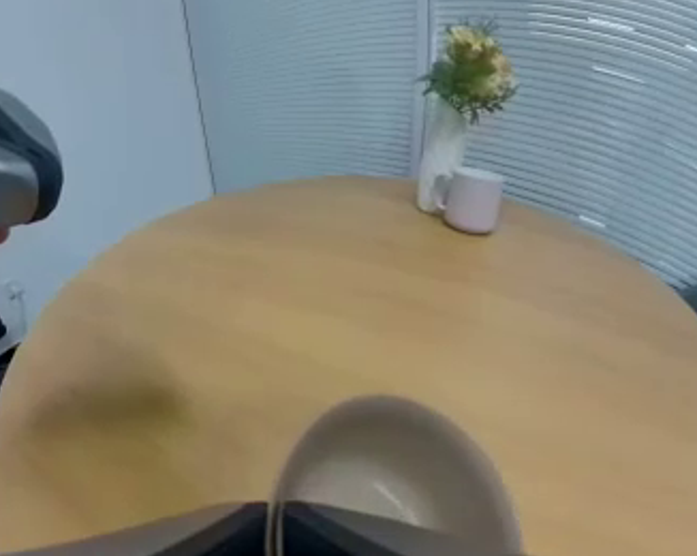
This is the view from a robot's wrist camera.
**Estimate depth: the bowl at (413, 465).
1: 7 centimetres
2: 28 centimetres
3: 14 centimetres**
3

**hey which is further back, the point at (114, 238) or the point at (554, 259)
1: the point at (114, 238)
2: the point at (554, 259)**
1

**What is the distance between the camera and the point at (439, 95)?
1: 52 centimetres
2: 152 centimetres
3: 89 centimetres**
1

**Which is closer to where the photo was taken from, the point at (18, 433) or the point at (488, 531)?
1: the point at (488, 531)
2: the point at (18, 433)**
1

